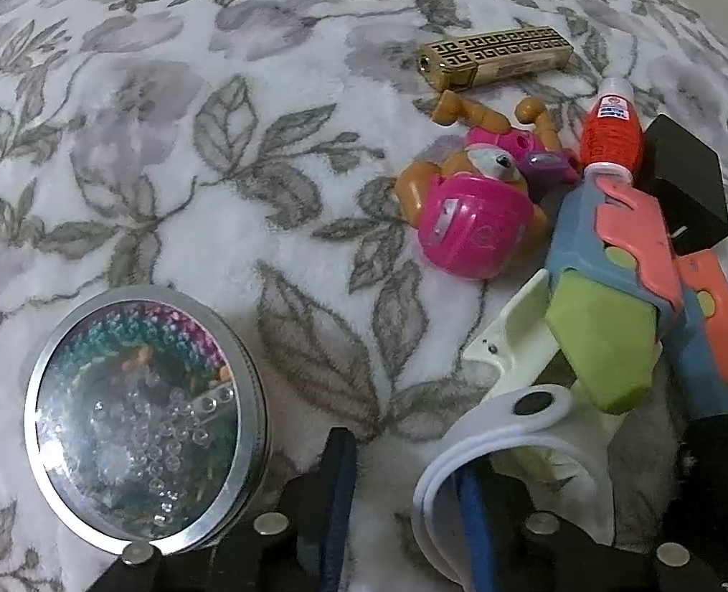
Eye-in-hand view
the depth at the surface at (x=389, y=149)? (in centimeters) 16.0
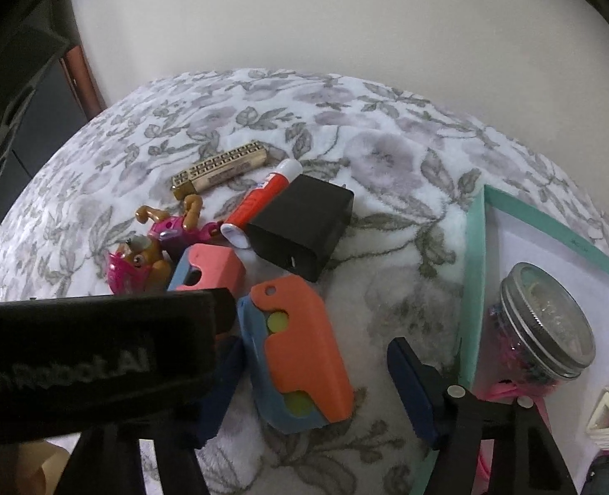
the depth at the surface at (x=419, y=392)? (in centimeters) 7.1
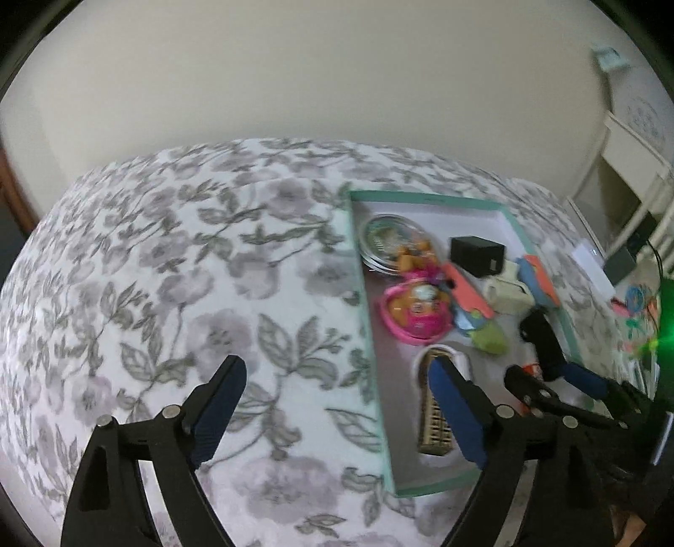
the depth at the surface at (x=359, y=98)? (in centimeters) 36.3
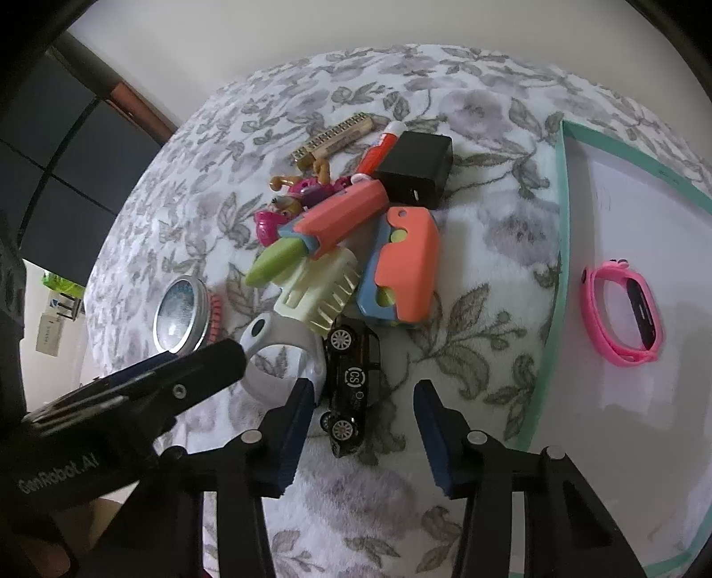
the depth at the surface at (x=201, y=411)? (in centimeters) 18.7
